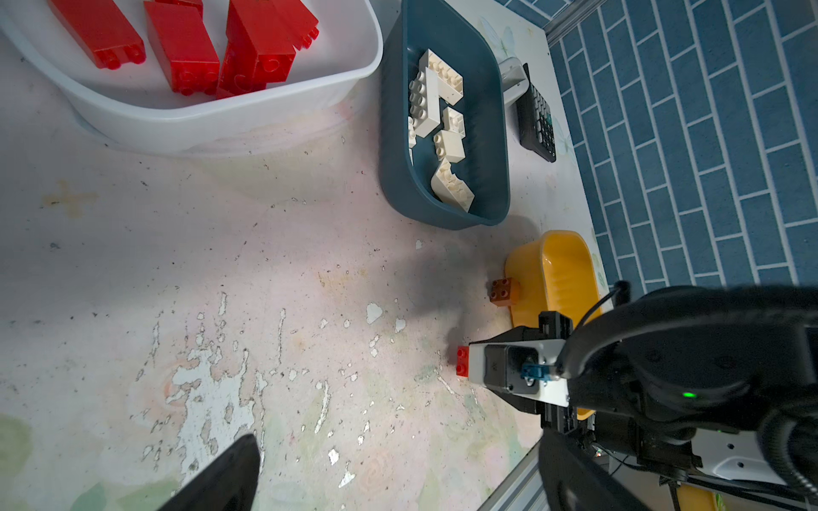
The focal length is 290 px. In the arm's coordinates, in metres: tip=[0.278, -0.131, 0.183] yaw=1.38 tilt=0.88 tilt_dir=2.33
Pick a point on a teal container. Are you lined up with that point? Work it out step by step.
Teal container: at (430, 27)
Where the gripper would land if it went straight down: (271, 385)
Gap right in the picture ~ 0.142 m
Gap up in the picture ~ 0.390 m
Picture right, in the arm's axes = (cos(yaw), sin(yaw)) = (cos(1.38), sin(1.38)) = (0.190, 0.982)
Picture up, in the arm's axes = (-sin(yaw), cos(yaw)) = (-0.982, 0.190)
Move = gap right * picture right + gap up * picture up = 0.142 * (0.190, 0.982) + 0.390 * (-0.982, 0.190) = (-0.356, 0.214) m
Target = tip + move = (0.278, -0.131) + (-0.356, 0.214) = (-0.078, 0.083) m
Length of the move = sqrt((-0.356)**2 + 0.214**2) = 0.415 m
Lined up (within 0.02 m)? 0.415 >= 0.02, so no
